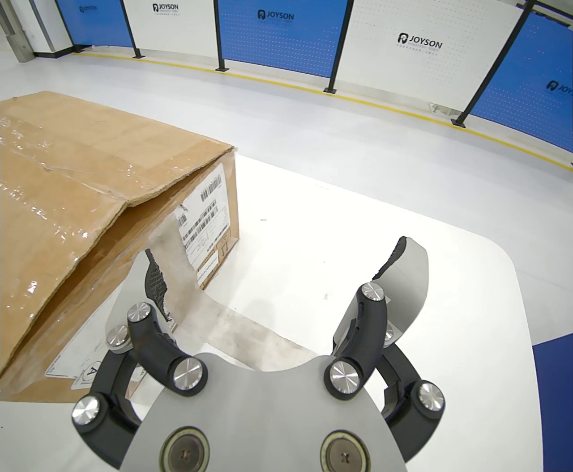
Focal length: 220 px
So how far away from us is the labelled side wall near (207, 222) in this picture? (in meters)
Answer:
0.219 meters
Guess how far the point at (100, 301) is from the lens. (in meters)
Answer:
0.139 meters
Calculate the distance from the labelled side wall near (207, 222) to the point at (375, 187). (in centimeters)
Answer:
149.9 centimeters
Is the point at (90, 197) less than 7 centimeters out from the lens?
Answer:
No
